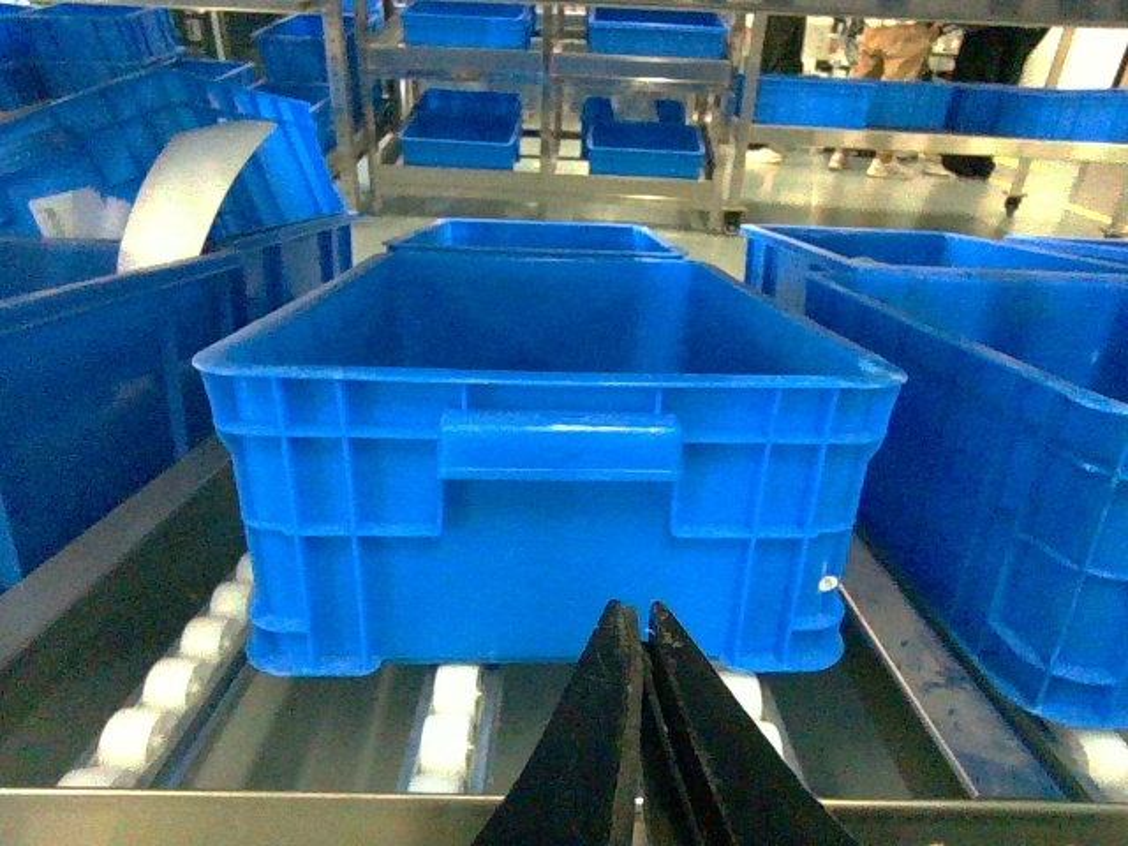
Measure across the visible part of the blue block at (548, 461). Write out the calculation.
Physical span ≈ 28.5 cm
Edge pixels: (234, 465), (867, 457)
Span in the image = √((867 - 234)² + (465 - 457)²) = 633 px
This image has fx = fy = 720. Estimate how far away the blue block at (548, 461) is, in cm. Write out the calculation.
Distance = focal length × physical span / span in the image = 720 × 28.5 / 633 = 32.4 cm
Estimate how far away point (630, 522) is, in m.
0.331
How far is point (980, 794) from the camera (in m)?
0.285
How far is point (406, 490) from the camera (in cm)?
31.8
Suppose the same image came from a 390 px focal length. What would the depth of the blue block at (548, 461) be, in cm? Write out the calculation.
Distance = focal length × physical span / span in the image = 390 × 28.5 / 633 = 17.6 cm
